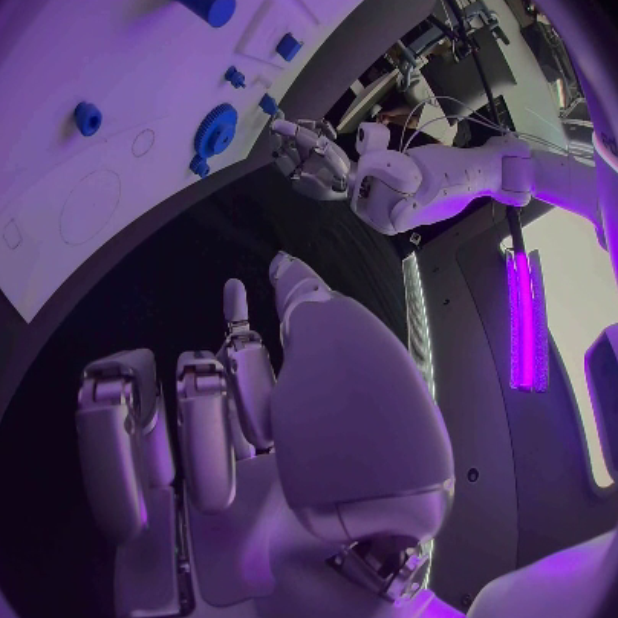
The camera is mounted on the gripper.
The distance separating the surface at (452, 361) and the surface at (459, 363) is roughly 0.07 m.
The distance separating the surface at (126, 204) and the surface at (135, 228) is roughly 0.06 m.
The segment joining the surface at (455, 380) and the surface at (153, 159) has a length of 1.78 m.
